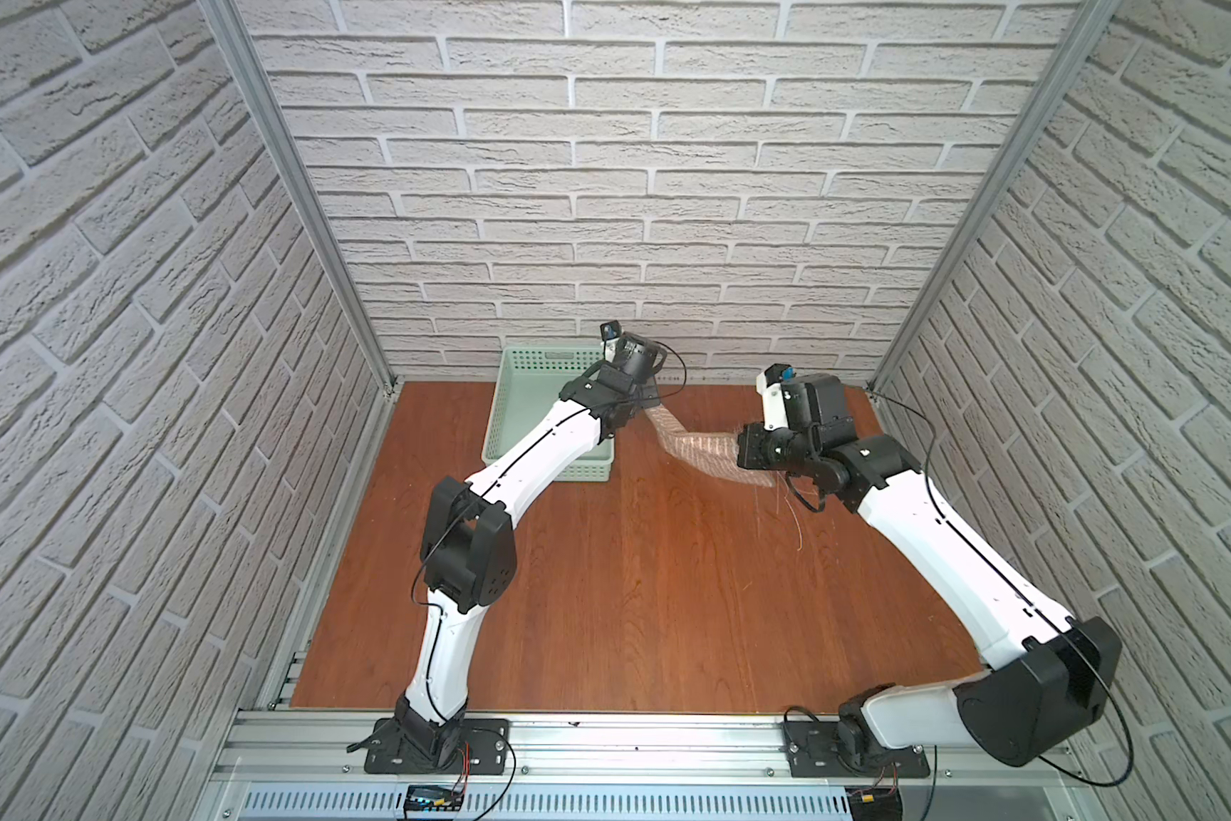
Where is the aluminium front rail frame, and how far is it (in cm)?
(671, 766), 75.2 cm
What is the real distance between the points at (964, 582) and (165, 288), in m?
0.926
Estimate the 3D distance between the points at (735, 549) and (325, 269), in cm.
95.1
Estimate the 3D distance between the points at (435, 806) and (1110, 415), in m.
1.067
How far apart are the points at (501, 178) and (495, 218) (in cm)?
7.4
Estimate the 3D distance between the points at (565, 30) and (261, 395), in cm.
71.2
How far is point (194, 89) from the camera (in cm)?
67.5
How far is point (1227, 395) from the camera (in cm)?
55.6
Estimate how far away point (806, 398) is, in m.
0.600
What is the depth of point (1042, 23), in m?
0.731
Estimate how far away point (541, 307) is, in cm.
111.3
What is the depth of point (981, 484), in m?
0.931
